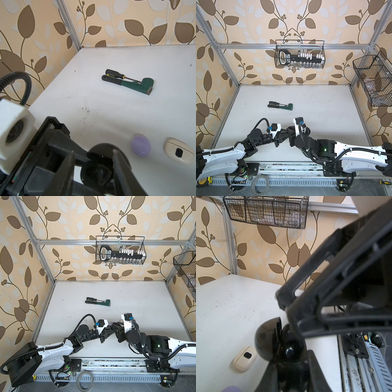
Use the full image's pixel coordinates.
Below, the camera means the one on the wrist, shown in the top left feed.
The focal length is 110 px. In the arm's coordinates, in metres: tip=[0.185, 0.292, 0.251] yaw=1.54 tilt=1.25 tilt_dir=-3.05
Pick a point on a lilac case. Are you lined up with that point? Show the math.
Lilac case: pixel (141, 146)
Going straight down, the gripper lands at: (101, 166)
Offset right in the image ≈ 0.056 m
Offset up in the image ≈ 0.086 m
Image right, in the arm's axes = (cos(yaw), sin(yaw)) = (cos(1.54), sin(1.54)) = (0.031, 1.000)
Image up, in the arm's axes = (-sin(yaw), cos(yaw)) = (-1.000, 0.031)
Move = offset right · image right + offset up · image up = 0.056 · (0.031, 1.000) + 0.086 · (-1.000, 0.031) = (-0.084, 0.059) m
New position = tip + move = (0.185, 0.292) + (-0.084, 0.059) = (0.101, 0.351) m
Length of the move = √((-0.084)² + 0.059²) = 0.103 m
Lined up (within 0.02 m)? 0.103 ≥ 0.02, so no
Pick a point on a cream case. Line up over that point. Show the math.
Cream case: pixel (178, 153)
Going straight down, the gripper lands at: (101, 166)
Offset right in the image ≈ 0.131 m
Offset up in the image ≈ 0.057 m
Image right, in the arm's axes = (cos(yaw), sin(yaw)) = (cos(1.54), sin(1.54)) = (0.031, 1.000)
Image up, in the arm's axes = (-sin(yaw), cos(yaw)) = (-1.000, 0.031)
Move = offset right · image right + offset up · image up = 0.131 · (0.031, 1.000) + 0.057 · (-1.000, 0.031) = (-0.053, 0.133) m
New position = tip + move = (0.185, 0.292) + (-0.053, 0.133) = (0.132, 0.425) m
Length of the move = √((-0.053)² + 0.133²) = 0.143 m
Lined up before moving (within 0.02 m)? 0.143 ≥ 0.02, so no
